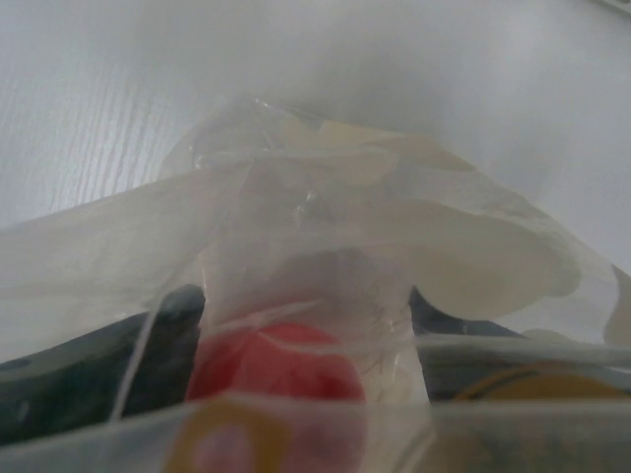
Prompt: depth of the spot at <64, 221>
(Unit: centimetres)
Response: 18.1

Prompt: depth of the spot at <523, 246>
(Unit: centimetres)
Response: 18.1

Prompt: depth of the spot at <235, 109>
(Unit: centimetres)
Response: 17.2

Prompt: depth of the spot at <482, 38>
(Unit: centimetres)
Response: 16.6

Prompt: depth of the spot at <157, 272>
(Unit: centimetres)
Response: 18.4

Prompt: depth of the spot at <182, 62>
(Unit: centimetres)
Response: 16.9

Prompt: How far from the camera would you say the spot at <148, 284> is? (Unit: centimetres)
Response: 18.6

